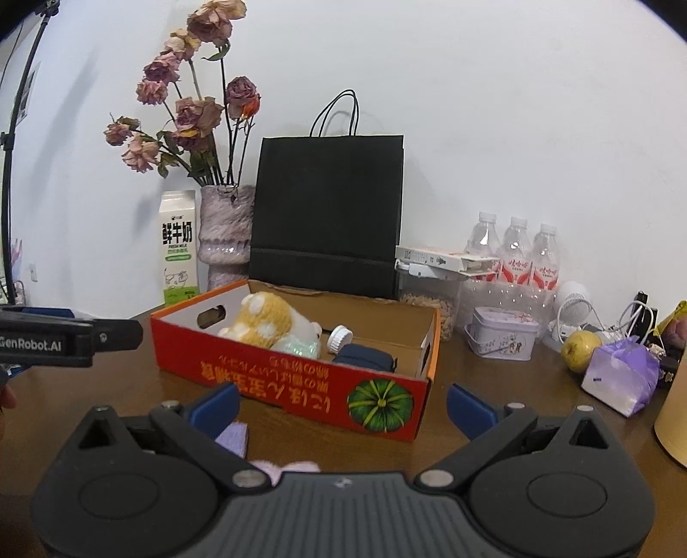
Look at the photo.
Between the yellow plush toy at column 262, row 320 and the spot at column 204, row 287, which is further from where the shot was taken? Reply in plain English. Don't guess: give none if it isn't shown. The spot at column 204, row 287 sits farther back.
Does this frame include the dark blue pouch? yes
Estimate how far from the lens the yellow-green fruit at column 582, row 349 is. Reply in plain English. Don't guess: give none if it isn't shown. Depth: 382 mm.
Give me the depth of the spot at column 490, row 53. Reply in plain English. Looks like 427 mm.
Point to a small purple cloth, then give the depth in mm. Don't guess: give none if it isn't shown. column 234, row 434, 252 mm
